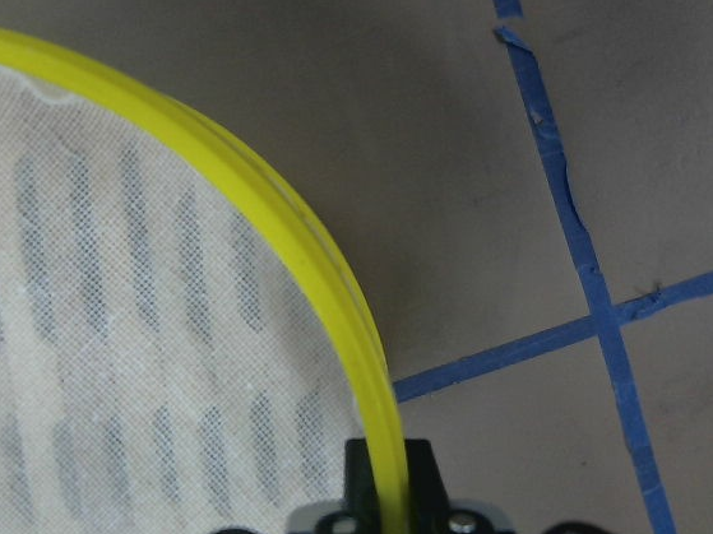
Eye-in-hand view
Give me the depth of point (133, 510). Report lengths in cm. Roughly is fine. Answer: 16 centimetres.
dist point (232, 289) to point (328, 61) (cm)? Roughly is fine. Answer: Roughly 12 centimetres in a straight line.
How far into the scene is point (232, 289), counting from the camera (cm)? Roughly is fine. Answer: That's 16 centimetres.
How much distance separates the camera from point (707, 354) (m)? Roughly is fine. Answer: It's about 0.26 metres away.
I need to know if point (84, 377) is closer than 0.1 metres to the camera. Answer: no
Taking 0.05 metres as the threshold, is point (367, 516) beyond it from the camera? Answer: yes
